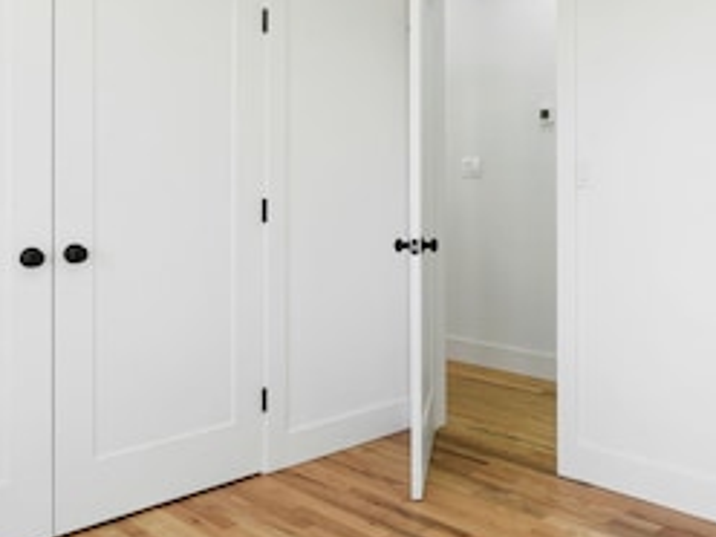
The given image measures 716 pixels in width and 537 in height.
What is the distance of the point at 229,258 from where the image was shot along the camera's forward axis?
11.8ft

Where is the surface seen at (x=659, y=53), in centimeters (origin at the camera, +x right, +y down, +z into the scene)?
(115, -82, 294)

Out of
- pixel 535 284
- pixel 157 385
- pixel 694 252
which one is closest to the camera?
pixel 694 252

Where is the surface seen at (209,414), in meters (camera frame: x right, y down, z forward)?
(-0.55, 0.56, 3.61)

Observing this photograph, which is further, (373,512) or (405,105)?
(405,105)

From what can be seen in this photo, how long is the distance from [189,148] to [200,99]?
201 mm

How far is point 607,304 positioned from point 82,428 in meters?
2.00

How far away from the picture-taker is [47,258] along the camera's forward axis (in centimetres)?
317

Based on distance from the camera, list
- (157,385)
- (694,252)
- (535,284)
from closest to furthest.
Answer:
(694,252)
(157,385)
(535,284)

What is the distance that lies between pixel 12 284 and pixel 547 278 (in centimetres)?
286

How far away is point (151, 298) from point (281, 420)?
788 millimetres

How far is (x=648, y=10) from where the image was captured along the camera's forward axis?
2.96 metres

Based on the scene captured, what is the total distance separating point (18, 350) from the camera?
3.16 meters

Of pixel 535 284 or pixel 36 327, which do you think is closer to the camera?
pixel 36 327

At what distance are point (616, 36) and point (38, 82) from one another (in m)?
2.10

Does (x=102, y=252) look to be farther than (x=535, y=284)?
No

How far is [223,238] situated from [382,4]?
136 cm

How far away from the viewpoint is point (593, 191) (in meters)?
3.26

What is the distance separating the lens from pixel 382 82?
3967 mm

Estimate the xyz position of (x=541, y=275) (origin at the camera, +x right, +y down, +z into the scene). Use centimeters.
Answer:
(112, 4, 491)

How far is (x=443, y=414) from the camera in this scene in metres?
4.25

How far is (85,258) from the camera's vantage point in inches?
127

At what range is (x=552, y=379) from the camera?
4860 mm
